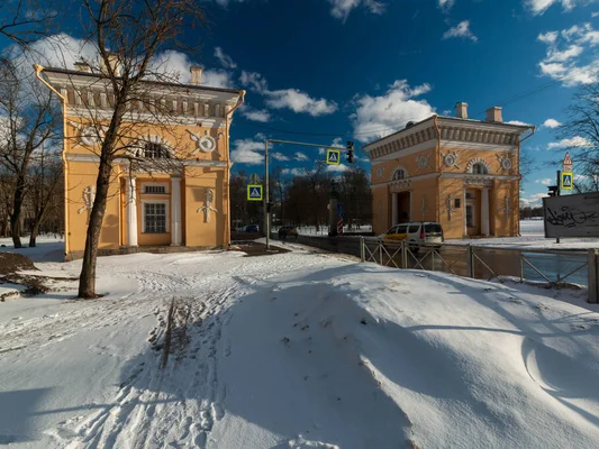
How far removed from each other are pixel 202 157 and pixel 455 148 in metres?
19.9

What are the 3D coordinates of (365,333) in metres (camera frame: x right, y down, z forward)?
(0.75, 1.24, 3.37)

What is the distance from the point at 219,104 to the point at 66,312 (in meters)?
13.9

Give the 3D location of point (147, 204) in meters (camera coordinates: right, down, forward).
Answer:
(-8.81, -1.14, 16.82)

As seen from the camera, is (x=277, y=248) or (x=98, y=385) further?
(x=277, y=248)

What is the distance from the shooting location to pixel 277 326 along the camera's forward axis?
4526mm

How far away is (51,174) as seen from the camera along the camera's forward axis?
2386 centimetres

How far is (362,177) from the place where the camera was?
57817mm

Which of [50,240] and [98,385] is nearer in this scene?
[98,385]

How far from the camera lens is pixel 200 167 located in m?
16.5

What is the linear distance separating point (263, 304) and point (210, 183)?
12.6 meters

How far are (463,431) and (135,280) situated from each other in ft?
30.8

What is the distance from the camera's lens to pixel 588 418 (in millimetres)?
2356

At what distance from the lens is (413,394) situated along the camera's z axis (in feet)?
8.57

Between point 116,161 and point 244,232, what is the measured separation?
104 feet

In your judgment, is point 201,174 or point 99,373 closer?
point 99,373

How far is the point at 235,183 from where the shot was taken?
5940 centimetres

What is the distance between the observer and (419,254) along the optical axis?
56.1 feet

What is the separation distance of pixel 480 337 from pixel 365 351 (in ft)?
4.12

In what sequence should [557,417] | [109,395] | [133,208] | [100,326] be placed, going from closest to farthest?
[557,417] → [109,395] → [100,326] → [133,208]

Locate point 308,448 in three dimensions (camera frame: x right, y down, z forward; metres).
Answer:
(0.07, 1.72, 2.27)

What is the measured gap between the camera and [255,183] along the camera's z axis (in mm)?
17063

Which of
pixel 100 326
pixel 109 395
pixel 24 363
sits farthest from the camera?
pixel 100 326
